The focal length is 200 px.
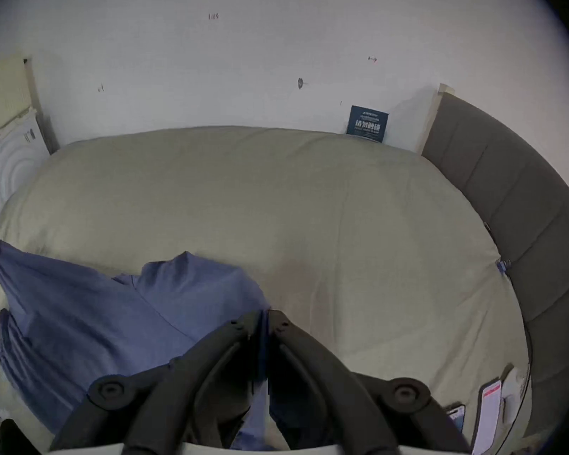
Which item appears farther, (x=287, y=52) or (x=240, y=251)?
(x=287, y=52)

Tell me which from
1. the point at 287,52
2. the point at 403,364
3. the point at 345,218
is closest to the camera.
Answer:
the point at 403,364

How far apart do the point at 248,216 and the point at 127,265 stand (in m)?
0.243

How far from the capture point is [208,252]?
0.311 meters

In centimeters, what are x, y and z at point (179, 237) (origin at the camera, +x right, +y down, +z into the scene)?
(-18.6, 1.9, 32.3)

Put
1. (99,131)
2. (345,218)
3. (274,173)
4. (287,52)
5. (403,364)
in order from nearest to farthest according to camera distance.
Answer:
(403,364), (345,218), (274,173), (287,52), (99,131)

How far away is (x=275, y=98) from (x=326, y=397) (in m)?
0.860

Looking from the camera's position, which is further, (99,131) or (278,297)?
(99,131)

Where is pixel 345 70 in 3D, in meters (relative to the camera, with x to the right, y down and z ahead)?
(0.252, -0.598, 0.599)

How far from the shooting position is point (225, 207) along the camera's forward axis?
1.260 feet

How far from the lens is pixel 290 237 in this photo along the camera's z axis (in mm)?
348

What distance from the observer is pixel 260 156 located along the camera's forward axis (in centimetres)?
53.7

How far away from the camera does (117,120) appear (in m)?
0.674

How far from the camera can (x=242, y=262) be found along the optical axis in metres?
0.306

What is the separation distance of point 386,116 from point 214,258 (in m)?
0.874

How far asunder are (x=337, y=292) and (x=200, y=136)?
667mm

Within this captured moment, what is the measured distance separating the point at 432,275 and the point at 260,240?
0.327 m

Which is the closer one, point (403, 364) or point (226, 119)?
point (403, 364)

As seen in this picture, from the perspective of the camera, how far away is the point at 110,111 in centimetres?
63.2

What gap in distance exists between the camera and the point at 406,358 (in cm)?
21.5

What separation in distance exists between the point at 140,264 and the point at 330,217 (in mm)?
359

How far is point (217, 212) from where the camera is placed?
374 millimetres

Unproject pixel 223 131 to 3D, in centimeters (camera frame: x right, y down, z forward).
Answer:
(-22.6, -36.3, 67.7)
